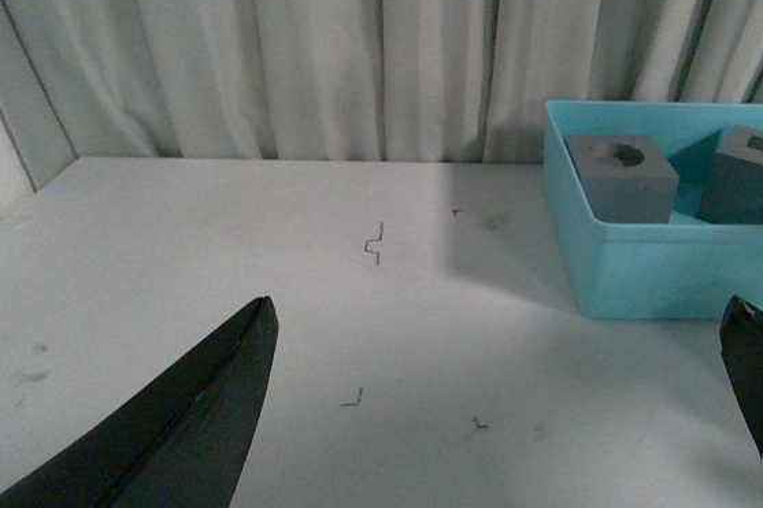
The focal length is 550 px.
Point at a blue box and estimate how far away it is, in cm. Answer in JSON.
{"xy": [677, 269], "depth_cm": 41.8}
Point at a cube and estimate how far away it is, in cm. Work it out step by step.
Pixel: (628, 178)
Edge pixels: (580, 178), (677, 178)
Size in the image = 677 - 580 = 97 px
Actual size ≈ 8.7 cm
Depth = focal length * actual size / size in the image = 550 * 8.7 / 97 = 49.3 cm
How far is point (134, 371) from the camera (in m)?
0.41
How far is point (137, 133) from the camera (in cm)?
66.2
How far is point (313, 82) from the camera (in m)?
0.61
